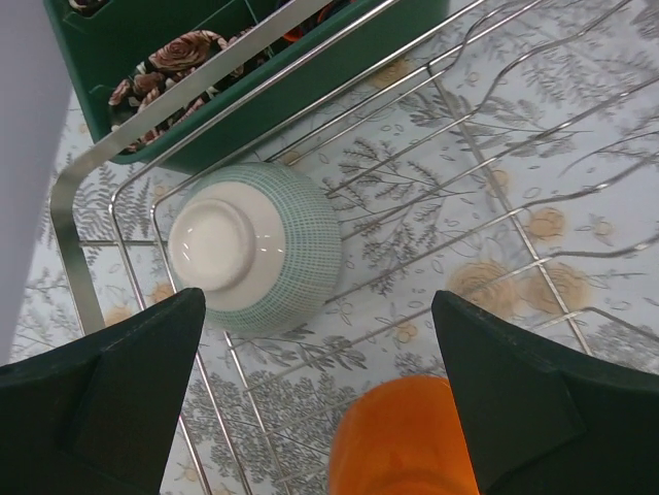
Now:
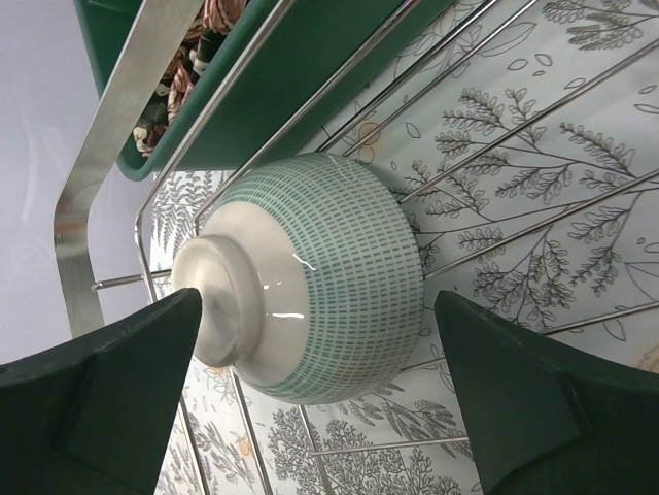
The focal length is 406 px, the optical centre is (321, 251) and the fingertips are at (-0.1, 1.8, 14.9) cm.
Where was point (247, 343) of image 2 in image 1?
[244, 270]
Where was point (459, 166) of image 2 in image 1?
[352, 181]
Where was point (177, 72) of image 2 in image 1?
[151, 91]
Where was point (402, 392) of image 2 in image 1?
[313, 334]
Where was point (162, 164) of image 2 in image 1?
[149, 159]
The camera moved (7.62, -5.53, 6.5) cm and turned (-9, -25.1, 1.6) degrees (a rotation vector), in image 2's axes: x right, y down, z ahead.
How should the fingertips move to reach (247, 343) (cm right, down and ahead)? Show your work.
Match in image 1: (244, 270)
Lens distortion: small
With the camera's turn undone = (244, 270) rotated by (9, 25.1, -1.6) degrees = (425, 204)
Shift in x = 425 − 247 = 178 px
Pixels from centre = 425 − 321 = 104 px
Depth = (focal length × move right − pixels from centre × move ahead) ÷ shift = (406 × 7.62 − 104 × 6.5) ÷ 178 = (3093.72 − 676) ÷ 178 = 2417.72 ÷ 178 = 13.6 cm
Right of the camera = (x − centre x) × depth ÷ focal length = (247 − 321) × 13.6 ÷ 406 = -2.5 cm
Down from the camera = (y − centre y) × depth ÷ focal length = (343 − 251) × 13.6 ÷ 406 = 3.1 cm
From the fingertips = (right, down, depth) − fingertips = (-2.5, 3.1, 13.6) − (-0.1, 1.8, 14.9) = (-2.4, 1.3, -1.3) cm
If I closed now, would that point be between the fingertips? maybe
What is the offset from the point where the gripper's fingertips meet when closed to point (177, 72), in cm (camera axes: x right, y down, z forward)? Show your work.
Match in image 1: (151, 91)
Lens distortion: small
With the camera's turn undone = (151, 91) rotated by (9, 25.1, -1.6) degrees = (328, 31)
Shift in x = 328 − 177 = 151 px
Pixels from centre = 328 − 321 = 7 px
Depth = (focal length × move right − pixels from centre × move ahead) ÷ shift = (406 × 7.62 − 7 × 6.5) ÷ 151 = (3093.72 − 45.5) ÷ 151 = 3048.22 ÷ 151 = 20.2 cm
Right of the camera = (x − centre x) × depth ÷ focal length = (177 − 321) × 20.2 ÷ 406 = -7.2 cm
Down from the camera = (y − centre y) × depth ÷ focal length = (72 − 251) × 20.2 ÷ 406 = -8.9 cm
From the fingertips = (right, down, depth) − fingertips = (-7.2, -8.9, 20.2) − (-0.1, 1.8, 14.9) = (-7.1, -10.7, 5.3) cm
If I closed now, would that point be between the fingertips? no
